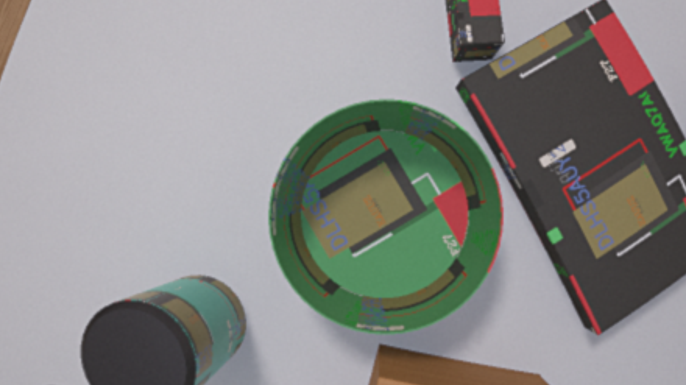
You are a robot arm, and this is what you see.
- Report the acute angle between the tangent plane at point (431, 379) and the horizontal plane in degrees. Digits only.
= 90
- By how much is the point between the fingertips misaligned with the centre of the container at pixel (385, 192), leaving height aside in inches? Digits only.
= 1.6
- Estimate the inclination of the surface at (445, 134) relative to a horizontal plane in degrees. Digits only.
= 83
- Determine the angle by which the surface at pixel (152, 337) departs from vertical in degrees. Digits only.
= 90
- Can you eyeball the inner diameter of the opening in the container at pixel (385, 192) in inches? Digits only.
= 5.0
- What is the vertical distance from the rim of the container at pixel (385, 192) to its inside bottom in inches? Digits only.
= 2.7
